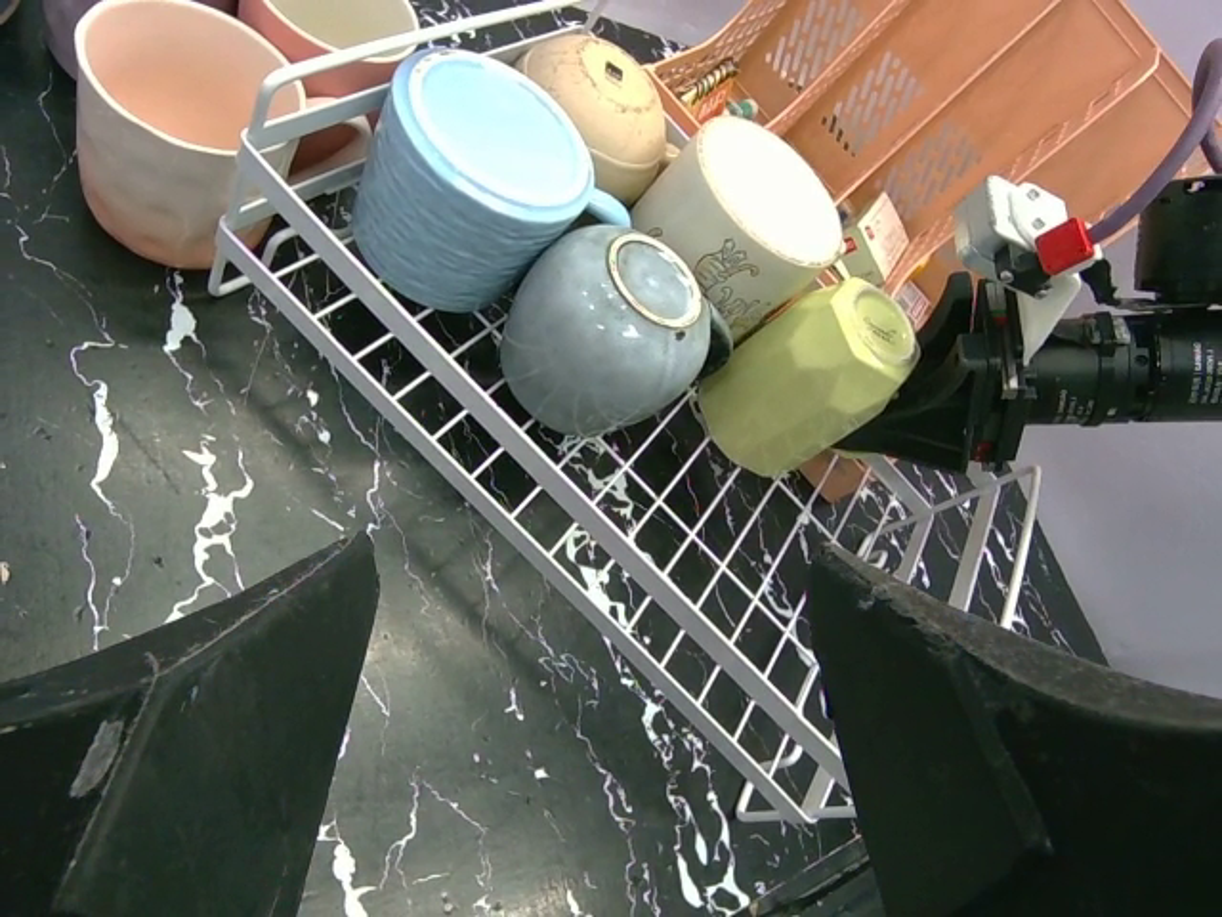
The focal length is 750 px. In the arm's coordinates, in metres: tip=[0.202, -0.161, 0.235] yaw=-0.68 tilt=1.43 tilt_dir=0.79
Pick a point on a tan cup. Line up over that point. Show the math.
Tan cup: pixel (172, 77)
Spot straight below the gripper: (311, 733)
Offset right in the image ≈ -0.130 m
Offset up in the image ≈ 0.268 m
Image right, in the arm's axes = (cos(yaw), sin(yaw)) = (cos(-0.68), sin(-0.68)) = (0.778, -0.629)
Image up, in the arm's axes = (-sin(yaw), cos(yaw)) = (0.629, 0.778)
Move = offset right × image right + offset up × image up = -0.130 × (0.778, -0.629) + 0.268 × (0.629, 0.778) = (0.067, 0.290) m
New position = tip + move = (0.202, -0.161) + (0.067, 0.290) = (0.269, 0.129) m
Length of the move = √(0.067² + 0.290²) = 0.298 m
Lined up already (within 0.02 m)? 0.298 ≥ 0.02, so no
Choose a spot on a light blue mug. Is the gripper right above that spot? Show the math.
Light blue mug: pixel (478, 176)
Spot straight below the gripper: (311, 733)
Offset right in the image ≈ -0.002 m
Offset up in the image ≈ 0.207 m
Image right, in the arm's axes = (cos(yaw), sin(yaw)) = (cos(-0.68), sin(-0.68)) = (0.778, -0.629)
Image up, in the arm's axes = (-sin(yaw), cos(yaw)) = (0.629, 0.778)
Move = offset right × image right + offset up × image up = -0.002 × (0.778, -0.629) + 0.207 × (0.629, 0.778) = (0.129, 0.162) m
New position = tip + move = (0.202, -0.161) + (0.129, 0.162) = (0.331, 0.001) m
Length of the move = √(0.129² + 0.162²) = 0.207 m
Lined up (within 0.02 m)? 0.207 ≥ 0.02, so no
